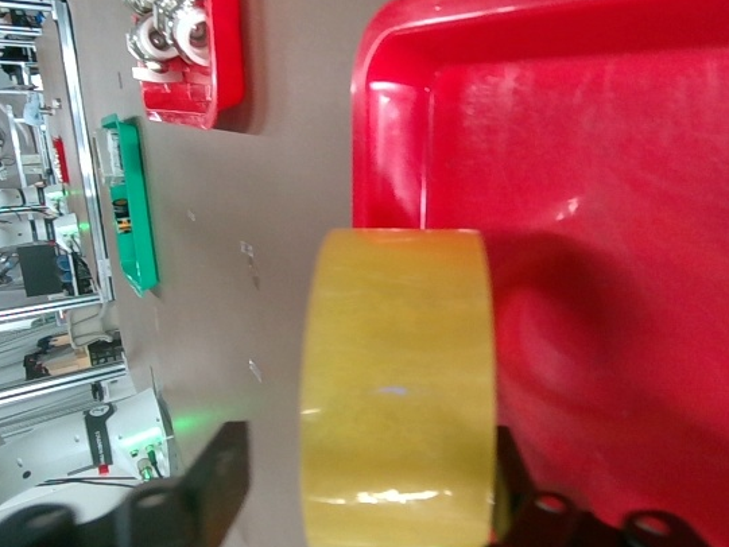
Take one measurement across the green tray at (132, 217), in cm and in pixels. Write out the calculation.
Real span ≈ 31.8 cm
Edge pixels: (118, 118), (142, 295)
Span in pixels = sqrt((142 - 118)^2 + (295 - 118)^2) = 179 px
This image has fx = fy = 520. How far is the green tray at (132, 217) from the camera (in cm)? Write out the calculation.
Distance from the camera = focal length * real span / span in pixels = 520 * 31.8 / 179 = 92.4 cm
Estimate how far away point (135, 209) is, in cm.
92.4
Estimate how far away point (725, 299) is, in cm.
14.8
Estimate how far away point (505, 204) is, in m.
0.214
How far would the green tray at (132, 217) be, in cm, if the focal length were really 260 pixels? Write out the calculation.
Distance from the camera = focal length * real span / span in pixels = 260 * 31.8 / 179 = 46.2 cm
